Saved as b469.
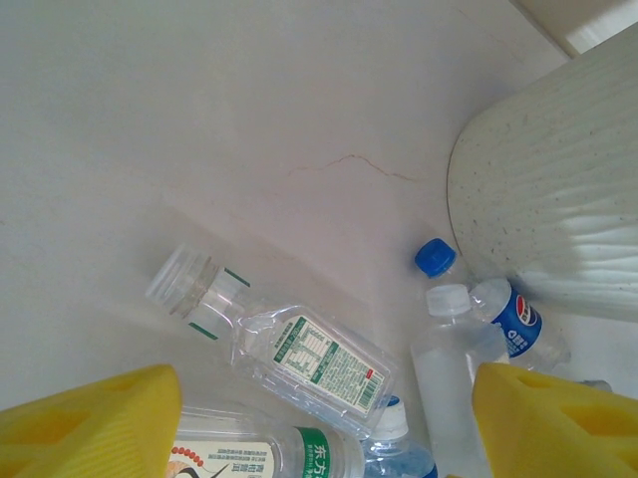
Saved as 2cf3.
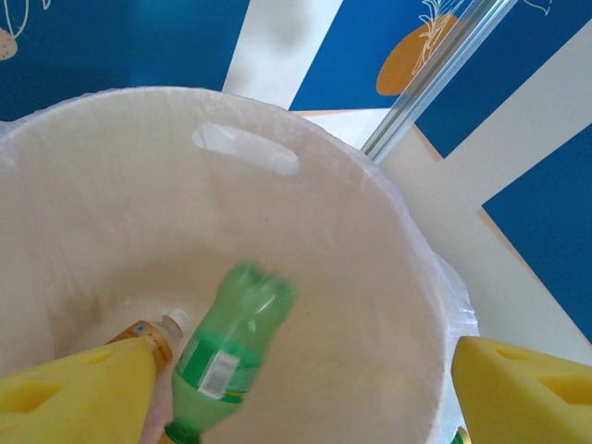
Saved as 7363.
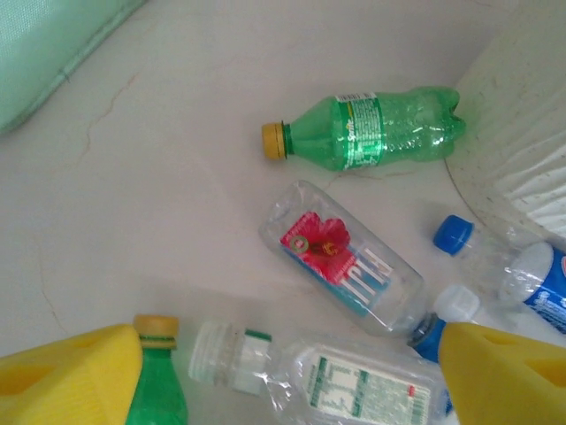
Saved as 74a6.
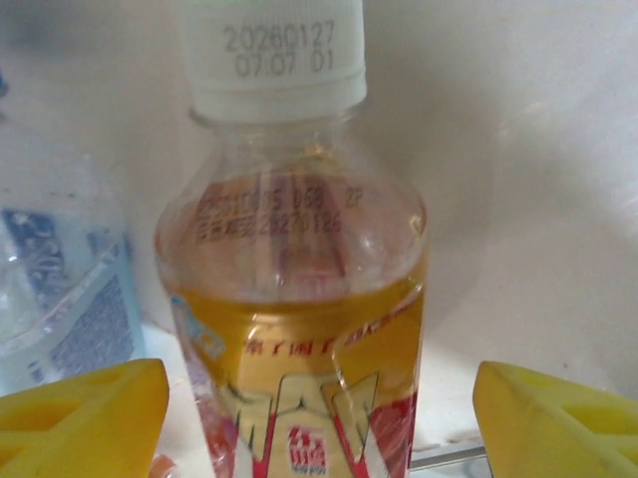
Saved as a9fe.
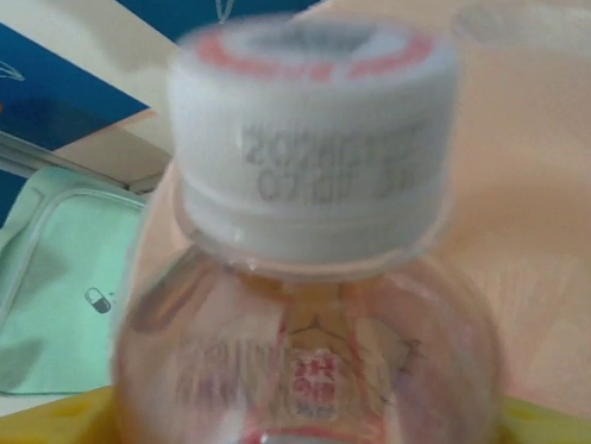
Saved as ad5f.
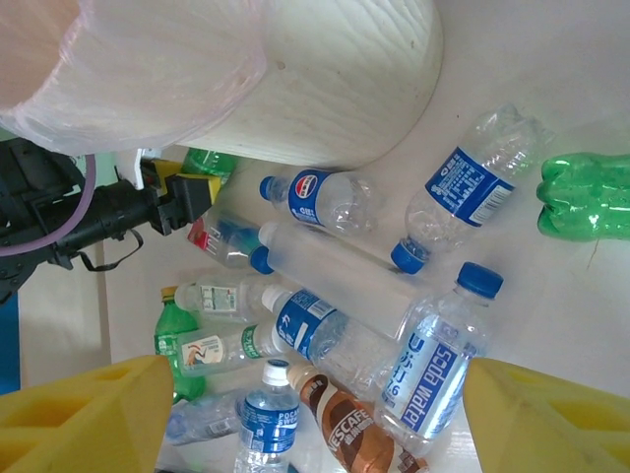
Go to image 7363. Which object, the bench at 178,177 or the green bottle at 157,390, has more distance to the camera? the bench
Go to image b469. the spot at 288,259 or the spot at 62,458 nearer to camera the spot at 62,458
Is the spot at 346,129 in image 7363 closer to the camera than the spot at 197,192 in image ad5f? yes
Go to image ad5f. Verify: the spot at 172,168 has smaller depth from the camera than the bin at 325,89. no
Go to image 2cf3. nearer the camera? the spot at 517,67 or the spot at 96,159 the spot at 96,159
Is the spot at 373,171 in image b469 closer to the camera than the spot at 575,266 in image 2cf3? yes
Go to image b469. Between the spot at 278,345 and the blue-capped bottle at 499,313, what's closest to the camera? the spot at 278,345
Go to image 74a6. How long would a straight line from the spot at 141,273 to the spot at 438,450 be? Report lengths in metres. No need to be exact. around 0.15 m
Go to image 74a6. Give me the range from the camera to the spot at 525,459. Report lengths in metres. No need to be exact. around 0.07 m
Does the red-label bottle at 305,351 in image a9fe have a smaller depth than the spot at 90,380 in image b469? yes
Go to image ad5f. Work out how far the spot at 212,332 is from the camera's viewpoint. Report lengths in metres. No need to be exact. around 0.48 m
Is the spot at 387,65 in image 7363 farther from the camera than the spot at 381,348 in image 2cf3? yes
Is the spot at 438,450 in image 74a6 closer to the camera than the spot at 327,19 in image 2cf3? yes
